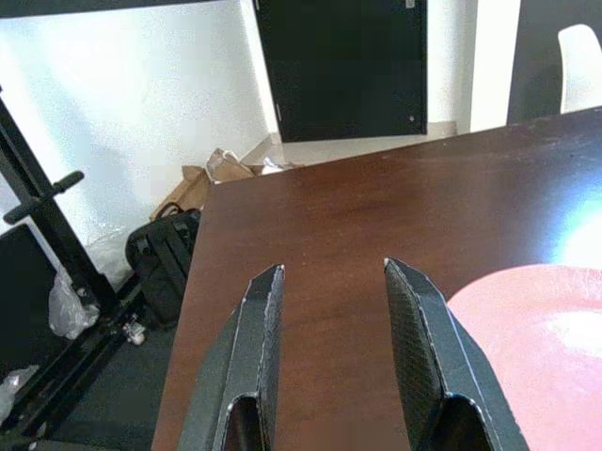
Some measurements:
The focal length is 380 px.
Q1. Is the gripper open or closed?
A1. The gripper is open.

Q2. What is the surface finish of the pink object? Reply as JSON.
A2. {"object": "pink rounded object", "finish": "smooth and shiny"}

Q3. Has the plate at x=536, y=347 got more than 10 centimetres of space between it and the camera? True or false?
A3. True.

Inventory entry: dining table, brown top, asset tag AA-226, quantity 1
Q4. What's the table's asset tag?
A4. AA-226

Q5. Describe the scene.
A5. A gripper with two dark fingers is over a brown table, with a pink rounded object at the right edge. To the left are a black metal frame, clear plastic bags and a black bag-like item on the floor. Behind the table are white walls, a dark door-like panel and part of a white chair.

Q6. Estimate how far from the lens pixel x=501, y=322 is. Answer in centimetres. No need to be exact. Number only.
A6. 27

